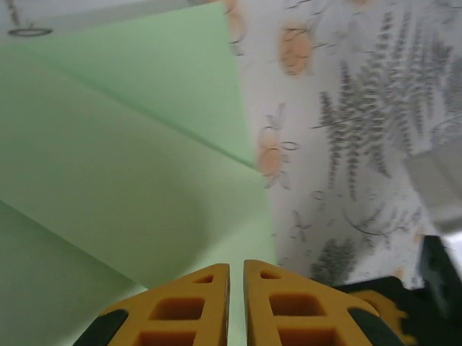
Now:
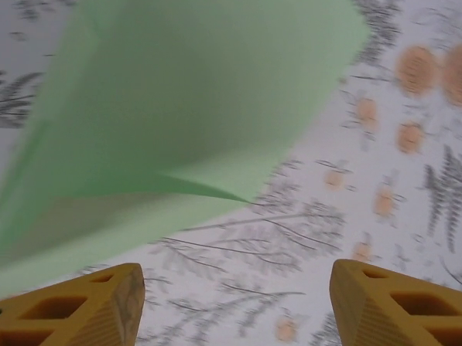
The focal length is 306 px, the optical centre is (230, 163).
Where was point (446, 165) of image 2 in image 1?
[343, 91]
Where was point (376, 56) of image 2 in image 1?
out of view
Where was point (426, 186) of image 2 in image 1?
[323, 122]
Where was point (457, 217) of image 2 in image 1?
[358, 157]
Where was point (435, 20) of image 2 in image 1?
out of view
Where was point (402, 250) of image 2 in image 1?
[300, 216]
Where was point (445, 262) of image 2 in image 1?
[347, 215]
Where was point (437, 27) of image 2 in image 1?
out of view
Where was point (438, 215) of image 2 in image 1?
[338, 160]
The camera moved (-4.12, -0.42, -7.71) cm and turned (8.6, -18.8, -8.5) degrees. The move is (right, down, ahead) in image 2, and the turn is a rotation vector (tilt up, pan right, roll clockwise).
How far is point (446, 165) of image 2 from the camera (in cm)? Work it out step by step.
In image 1: (343, 91)
Lens distortion: small
With the camera's turn undone = (343, 91) rotated by (-8.6, 18.8, 8.5) degrees = (482, 157)
Shift in x = 482 − 446 = 36 px
Pixels from centre = 482 − 230 = 252 px
Depth = (focal length × move right − pixels from centre × move ahead) ÷ shift = (306 × (-4.12) − 252 × (-7.71)) ÷ 36 = (-1260.72 − (-1942.92)) ÷ 36 = 682.2 ÷ 36 = 19.0 cm
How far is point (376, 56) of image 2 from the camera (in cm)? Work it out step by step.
In image 1: out of view, so can't triangulate
Depth by eye ≈ 16.8 cm
